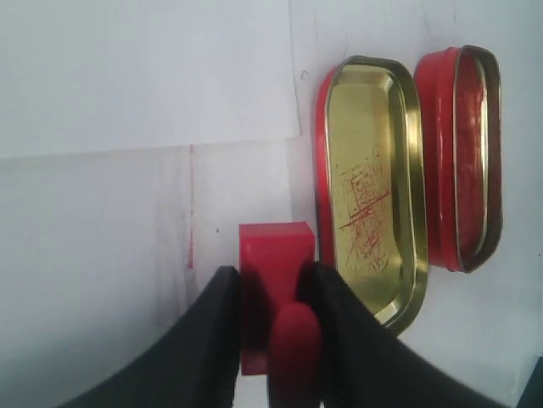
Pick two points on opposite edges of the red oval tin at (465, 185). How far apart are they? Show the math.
Real size ~ 13.2 cm
Edges: (454, 47), (472, 269)
Apparent size = sqrt((472 - 454)**2 + (269 - 47)**2) = 223 px
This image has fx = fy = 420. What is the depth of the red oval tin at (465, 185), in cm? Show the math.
Depth = focal length * real size / apparent size = 420 * 13.2 / 223 = 24.9 cm
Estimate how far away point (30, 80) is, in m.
0.101
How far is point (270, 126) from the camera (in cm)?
15.7
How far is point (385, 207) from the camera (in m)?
0.221
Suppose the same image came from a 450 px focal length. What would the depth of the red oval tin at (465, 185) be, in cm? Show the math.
Depth = focal length * real size / apparent size = 450 * 13.2 / 223 = 26.6 cm
